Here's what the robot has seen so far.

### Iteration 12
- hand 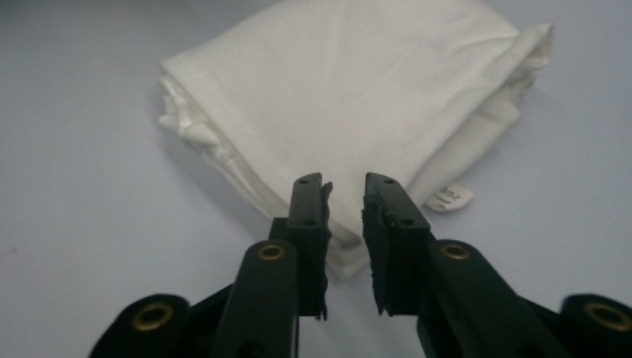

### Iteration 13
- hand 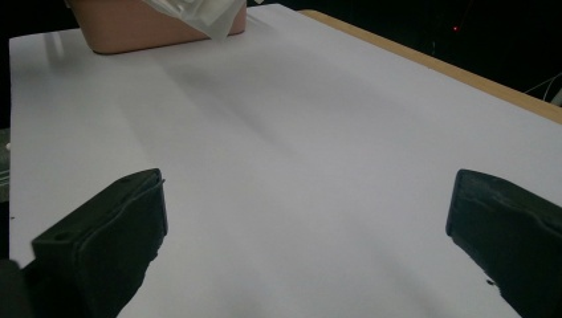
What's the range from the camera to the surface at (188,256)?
0.18 meters
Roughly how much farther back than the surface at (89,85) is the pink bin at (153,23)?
0.07 meters
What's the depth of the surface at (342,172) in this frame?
0.24 meters
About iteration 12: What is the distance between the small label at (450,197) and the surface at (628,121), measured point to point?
0.13 meters
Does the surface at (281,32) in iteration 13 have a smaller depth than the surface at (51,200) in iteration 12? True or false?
false
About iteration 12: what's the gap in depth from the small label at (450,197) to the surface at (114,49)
0.04 meters
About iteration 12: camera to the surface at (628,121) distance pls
0.18 meters
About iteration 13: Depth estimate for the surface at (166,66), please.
0.39 meters
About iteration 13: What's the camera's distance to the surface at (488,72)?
1.55 meters
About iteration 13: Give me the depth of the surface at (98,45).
0.40 meters
